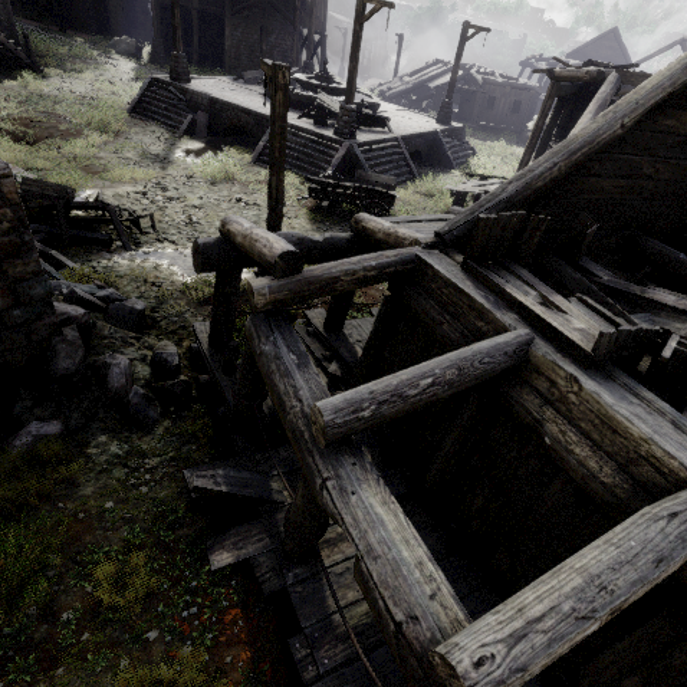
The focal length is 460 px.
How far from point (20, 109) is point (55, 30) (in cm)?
2181

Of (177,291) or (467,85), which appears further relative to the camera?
(467,85)

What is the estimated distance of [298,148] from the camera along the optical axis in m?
19.9

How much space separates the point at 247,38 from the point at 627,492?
137 ft

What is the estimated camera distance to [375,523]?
11.9 ft

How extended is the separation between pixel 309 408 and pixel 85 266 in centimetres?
922

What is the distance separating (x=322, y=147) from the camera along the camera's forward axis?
64.8ft

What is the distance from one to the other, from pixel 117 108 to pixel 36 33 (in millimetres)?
19576

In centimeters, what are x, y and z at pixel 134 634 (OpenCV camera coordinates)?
(-214, 302, 469)

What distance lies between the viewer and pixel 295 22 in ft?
120

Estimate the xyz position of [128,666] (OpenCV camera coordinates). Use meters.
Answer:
(-2.02, 3.06, 4.28)

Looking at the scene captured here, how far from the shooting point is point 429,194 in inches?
806

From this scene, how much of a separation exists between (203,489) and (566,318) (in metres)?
4.85

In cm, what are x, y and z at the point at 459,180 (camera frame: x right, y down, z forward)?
(589, -807, 2334)

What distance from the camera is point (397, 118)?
86.1 ft

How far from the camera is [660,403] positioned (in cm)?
401

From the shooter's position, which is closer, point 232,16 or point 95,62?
point 95,62

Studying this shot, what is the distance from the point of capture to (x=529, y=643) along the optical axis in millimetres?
2539

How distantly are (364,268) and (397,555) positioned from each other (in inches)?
147

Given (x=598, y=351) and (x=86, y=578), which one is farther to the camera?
(x=86, y=578)

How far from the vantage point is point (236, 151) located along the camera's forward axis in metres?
20.8

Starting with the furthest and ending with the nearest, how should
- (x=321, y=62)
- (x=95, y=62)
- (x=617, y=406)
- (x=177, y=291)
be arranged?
1. (x=321, y=62)
2. (x=95, y=62)
3. (x=177, y=291)
4. (x=617, y=406)

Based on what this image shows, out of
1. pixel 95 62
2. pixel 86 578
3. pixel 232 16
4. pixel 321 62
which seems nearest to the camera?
pixel 86 578
